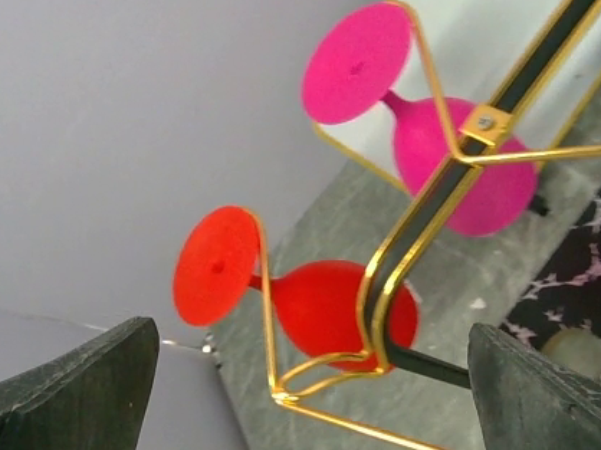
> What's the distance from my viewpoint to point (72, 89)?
~536 millimeters.
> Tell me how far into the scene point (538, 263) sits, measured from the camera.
~505 millimeters.
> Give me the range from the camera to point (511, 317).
~485 millimeters.
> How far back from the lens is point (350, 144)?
~556 millimeters.
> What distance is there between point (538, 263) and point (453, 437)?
~178 millimeters.
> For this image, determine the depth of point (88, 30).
~513 millimeters.
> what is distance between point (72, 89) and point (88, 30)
~57 millimeters.
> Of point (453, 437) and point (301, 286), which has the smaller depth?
Point (301, 286).
